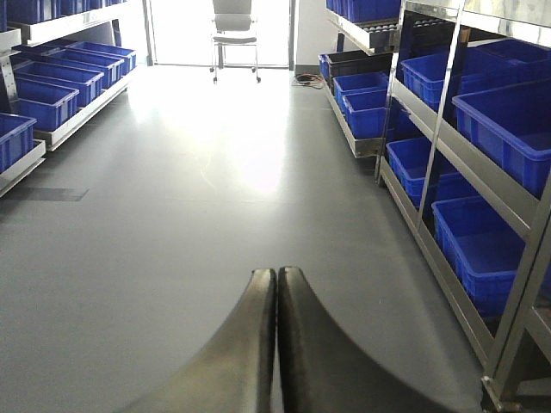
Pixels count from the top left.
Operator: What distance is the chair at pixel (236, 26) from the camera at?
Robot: 478 cm
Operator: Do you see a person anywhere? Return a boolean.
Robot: false
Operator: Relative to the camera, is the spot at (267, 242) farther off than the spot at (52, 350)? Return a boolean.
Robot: true
